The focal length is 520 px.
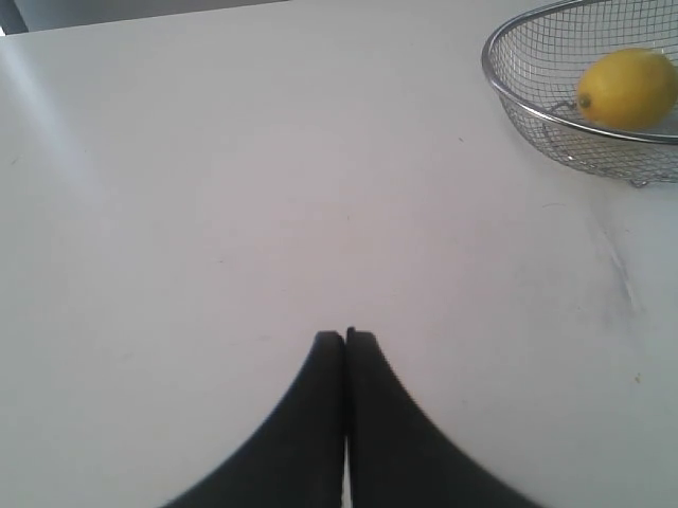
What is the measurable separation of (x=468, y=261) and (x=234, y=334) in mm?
142

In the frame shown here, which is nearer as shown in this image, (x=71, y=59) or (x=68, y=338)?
(x=68, y=338)

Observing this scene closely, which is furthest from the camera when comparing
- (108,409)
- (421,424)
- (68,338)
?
(68,338)

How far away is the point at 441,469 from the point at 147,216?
336 mm

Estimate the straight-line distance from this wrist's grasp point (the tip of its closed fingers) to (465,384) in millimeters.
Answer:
150

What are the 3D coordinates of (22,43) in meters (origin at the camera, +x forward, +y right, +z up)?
(0.638, -0.381, 0.227)

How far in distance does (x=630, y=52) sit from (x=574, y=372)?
23.3cm

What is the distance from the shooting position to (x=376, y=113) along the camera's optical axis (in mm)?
448

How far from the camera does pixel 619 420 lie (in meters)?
0.232

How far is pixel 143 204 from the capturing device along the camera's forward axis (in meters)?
0.379

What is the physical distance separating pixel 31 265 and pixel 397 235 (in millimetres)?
236

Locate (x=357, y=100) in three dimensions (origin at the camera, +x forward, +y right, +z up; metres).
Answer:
(0.468, 0.018, 0.117)

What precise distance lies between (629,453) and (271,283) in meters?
0.195

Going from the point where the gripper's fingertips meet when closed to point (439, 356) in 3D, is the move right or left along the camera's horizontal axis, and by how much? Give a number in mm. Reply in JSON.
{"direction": "right", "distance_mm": 49}

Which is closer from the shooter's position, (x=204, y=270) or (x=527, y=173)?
(x=204, y=270)

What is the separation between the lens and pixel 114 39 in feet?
2.051

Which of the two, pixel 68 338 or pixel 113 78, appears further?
pixel 113 78

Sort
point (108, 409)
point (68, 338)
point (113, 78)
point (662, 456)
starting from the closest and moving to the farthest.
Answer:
point (662, 456), point (108, 409), point (68, 338), point (113, 78)

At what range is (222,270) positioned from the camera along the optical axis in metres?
0.321

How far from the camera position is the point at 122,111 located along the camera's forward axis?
1.602ft

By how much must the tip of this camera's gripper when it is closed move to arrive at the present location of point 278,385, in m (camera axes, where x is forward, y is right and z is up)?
(0.138, -0.031, -0.045)

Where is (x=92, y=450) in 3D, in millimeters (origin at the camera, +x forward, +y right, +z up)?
(241, -112, -100)

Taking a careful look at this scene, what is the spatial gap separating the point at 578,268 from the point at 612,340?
0.163 ft

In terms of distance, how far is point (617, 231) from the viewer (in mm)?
320

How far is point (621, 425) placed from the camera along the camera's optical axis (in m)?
0.230

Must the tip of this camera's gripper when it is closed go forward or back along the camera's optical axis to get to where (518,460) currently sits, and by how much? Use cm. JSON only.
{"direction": "forward", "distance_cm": 10.2}

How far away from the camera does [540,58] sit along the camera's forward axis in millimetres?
433
